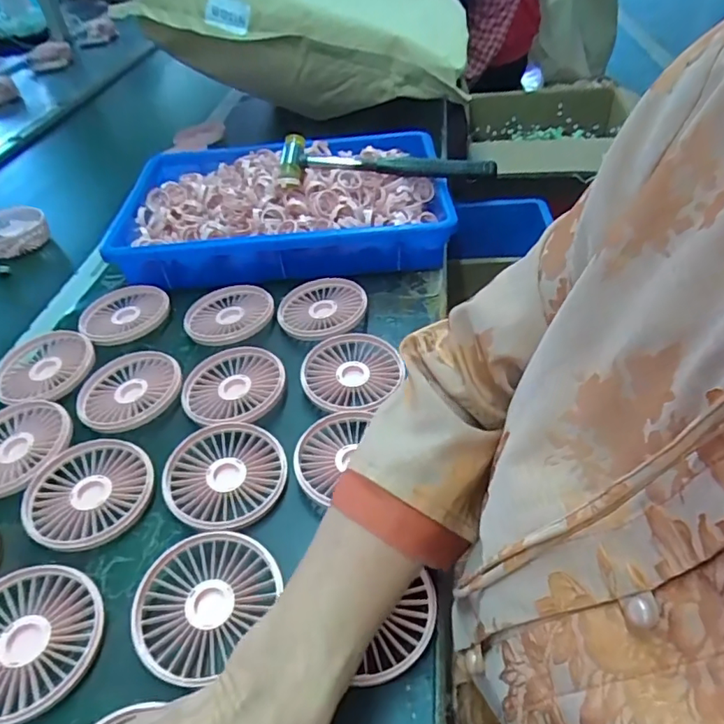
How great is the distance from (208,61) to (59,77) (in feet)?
2.986

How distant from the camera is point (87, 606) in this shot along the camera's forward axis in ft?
1.112

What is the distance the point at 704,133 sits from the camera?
19.7cm

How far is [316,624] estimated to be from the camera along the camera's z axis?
9.72 inches

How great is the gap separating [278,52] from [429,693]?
77.6cm

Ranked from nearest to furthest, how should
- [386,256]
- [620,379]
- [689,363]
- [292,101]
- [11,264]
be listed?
[689,363]
[620,379]
[386,256]
[11,264]
[292,101]

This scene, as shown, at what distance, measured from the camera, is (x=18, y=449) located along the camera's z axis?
426mm

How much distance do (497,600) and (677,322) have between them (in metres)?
0.135

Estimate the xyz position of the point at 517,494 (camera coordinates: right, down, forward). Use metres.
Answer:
(0.070, 0.060, 0.242)

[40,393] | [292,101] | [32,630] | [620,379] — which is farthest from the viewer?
[292,101]

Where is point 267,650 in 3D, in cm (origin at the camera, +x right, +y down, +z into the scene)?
(-4.3, 13.0, 24.3)

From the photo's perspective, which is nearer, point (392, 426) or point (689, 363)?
point (689, 363)

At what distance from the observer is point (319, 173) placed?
0.600 m

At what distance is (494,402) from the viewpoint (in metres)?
0.307

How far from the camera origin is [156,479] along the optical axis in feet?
1.327

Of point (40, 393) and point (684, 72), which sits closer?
point (684, 72)

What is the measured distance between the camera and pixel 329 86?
781 mm

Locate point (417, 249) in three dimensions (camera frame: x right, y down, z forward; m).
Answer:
(0.057, -0.116, 0.554)

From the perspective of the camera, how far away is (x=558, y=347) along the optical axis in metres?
0.240

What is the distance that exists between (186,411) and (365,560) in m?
0.244

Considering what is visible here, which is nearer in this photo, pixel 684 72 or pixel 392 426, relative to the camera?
pixel 684 72

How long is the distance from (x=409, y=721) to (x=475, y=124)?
1.146 meters

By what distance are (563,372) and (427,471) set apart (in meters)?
0.091
